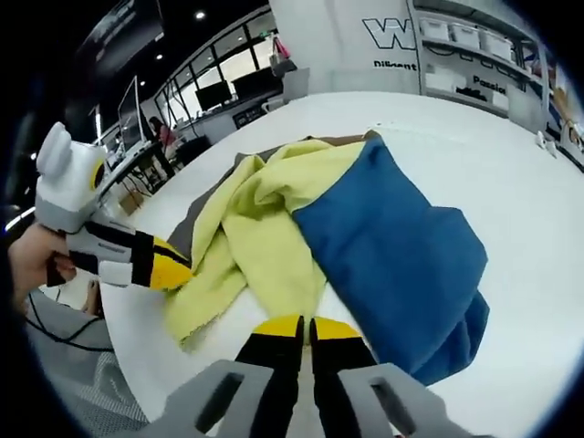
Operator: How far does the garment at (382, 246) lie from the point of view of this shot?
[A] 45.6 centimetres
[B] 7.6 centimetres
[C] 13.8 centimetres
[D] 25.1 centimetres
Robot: [C]
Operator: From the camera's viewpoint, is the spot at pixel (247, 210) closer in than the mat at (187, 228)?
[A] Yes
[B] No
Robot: [A]
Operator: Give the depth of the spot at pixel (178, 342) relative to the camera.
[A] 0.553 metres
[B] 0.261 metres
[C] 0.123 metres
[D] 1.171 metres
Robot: [C]
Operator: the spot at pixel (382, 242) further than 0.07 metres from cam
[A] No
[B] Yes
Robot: [B]
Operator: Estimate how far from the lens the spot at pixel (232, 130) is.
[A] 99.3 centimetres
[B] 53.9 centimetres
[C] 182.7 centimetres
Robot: [C]
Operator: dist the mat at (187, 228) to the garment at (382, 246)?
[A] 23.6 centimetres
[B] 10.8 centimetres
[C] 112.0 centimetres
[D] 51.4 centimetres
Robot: [A]
